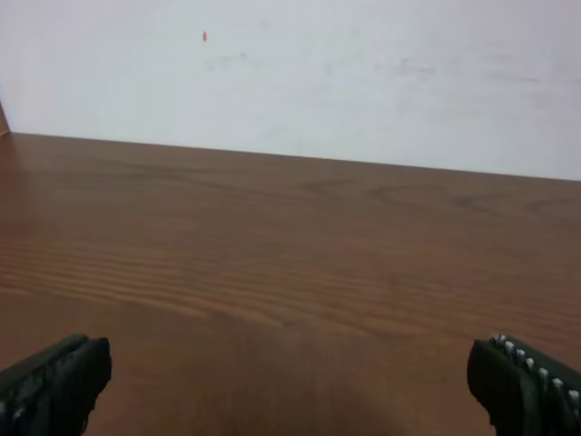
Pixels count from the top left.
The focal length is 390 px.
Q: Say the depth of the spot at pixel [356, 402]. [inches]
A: About 10.5 inches.
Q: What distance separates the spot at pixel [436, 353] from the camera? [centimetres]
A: 30.3 centimetres or so.
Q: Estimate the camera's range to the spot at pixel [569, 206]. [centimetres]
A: Maybe 51.7 centimetres.
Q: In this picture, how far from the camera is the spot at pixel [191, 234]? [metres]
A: Estimated at 0.426 metres.
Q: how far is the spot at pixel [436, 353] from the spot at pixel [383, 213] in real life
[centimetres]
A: They're about 20.9 centimetres apart.
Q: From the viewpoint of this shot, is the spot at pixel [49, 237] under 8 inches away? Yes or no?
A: no
